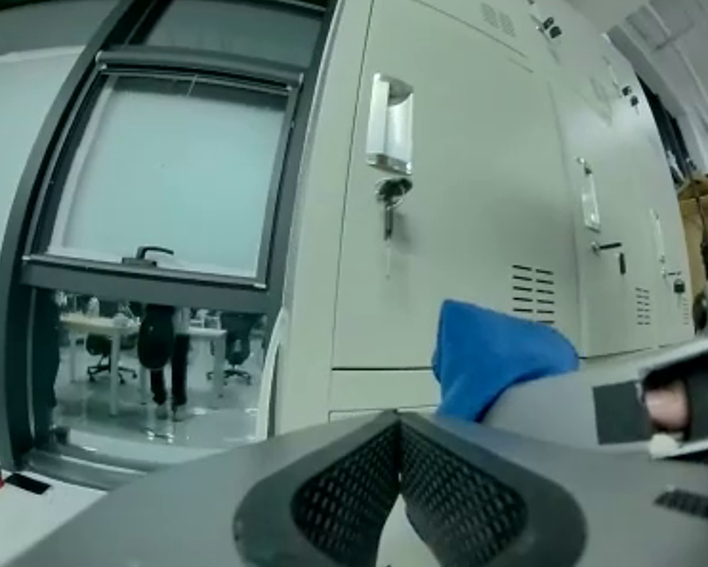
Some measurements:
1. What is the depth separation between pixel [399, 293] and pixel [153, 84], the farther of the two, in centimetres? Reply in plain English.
Pixel [153, 84] is farther from the camera than pixel [399, 293] by 69.6 cm.
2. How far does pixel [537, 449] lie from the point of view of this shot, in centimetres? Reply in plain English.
The range from the camera to pixel [537, 449] is 7.0 cm.
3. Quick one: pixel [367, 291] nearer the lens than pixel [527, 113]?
yes
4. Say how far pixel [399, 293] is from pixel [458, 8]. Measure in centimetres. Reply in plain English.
Between pixel [399, 293] and pixel [458, 8], the distance is 43.4 cm.
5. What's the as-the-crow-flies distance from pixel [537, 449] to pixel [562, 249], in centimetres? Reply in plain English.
As the crow flies, pixel [537, 449] to pixel [562, 249] is 30.1 cm.
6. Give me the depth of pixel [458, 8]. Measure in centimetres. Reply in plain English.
The camera is separated from pixel [458, 8] by 30.1 cm.
